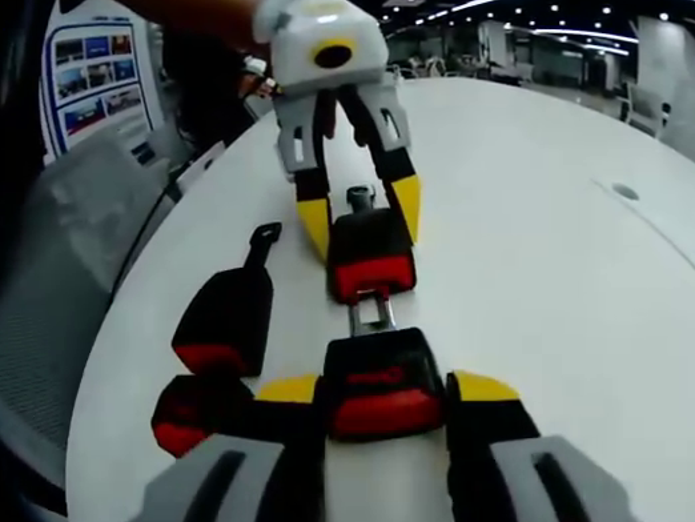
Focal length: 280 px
- true distance the surface at column 506, row 37 to the surface at column 518, row 310: 652.3 cm.
- real distance the surface at column 486, row 243 to the surface at column 601, row 358: 11.9 cm.
- 3D dist the surface at column 246, row 207 to the surface at column 302, row 71: 20.5 cm.
- deeper of the surface at column 302, row 71 and the surface at column 506, row 37: The surface at column 506, row 37.
